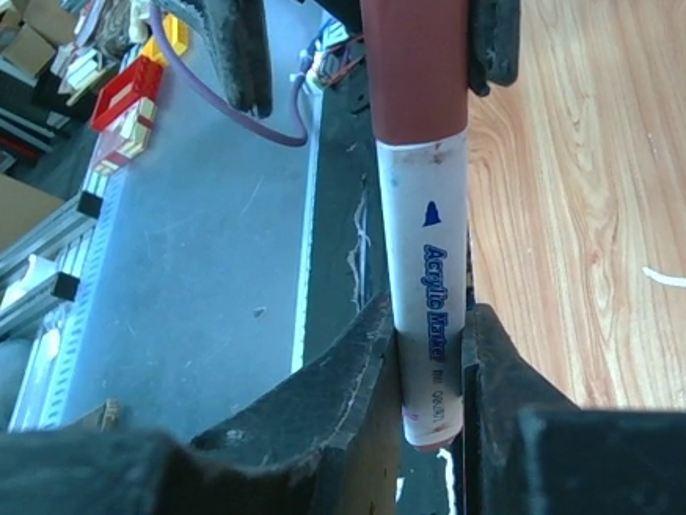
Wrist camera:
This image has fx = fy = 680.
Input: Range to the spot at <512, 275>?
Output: Roughly 356 millimetres
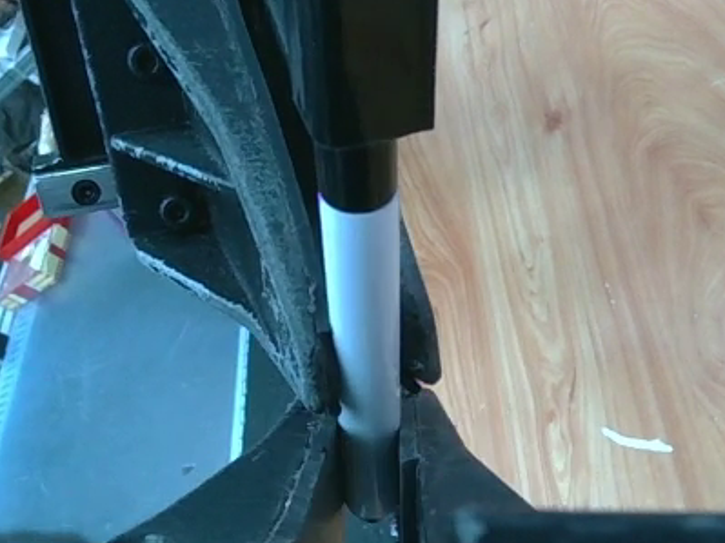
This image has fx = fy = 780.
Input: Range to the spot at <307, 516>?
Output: Roughly 85 millimetres
